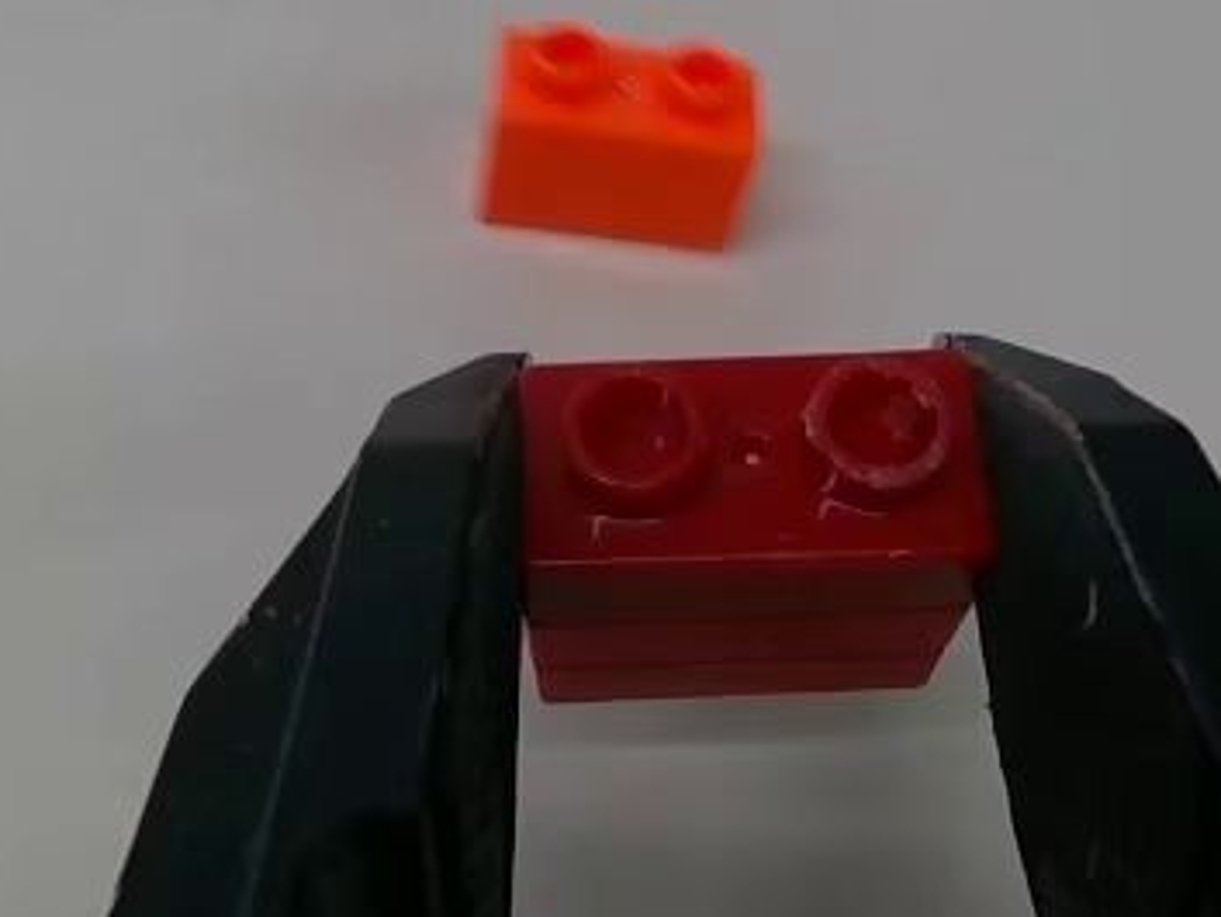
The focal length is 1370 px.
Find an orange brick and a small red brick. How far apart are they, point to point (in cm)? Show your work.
Orange brick: pixel (620, 129), depth ≈ 15.9 cm
Small red brick: pixel (752, 506), depth ≈ 8.7 cm
Gap across the image ≈ 3.2 cm
Depth gap = 15.9 - 8.7 = 7.2 cm
Distance = √(gap across the image² + depth gap²) = √(3.2² + 7.2²) = 7.9 cm
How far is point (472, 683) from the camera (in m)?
0.069
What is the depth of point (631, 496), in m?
0.086
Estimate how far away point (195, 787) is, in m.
0.061
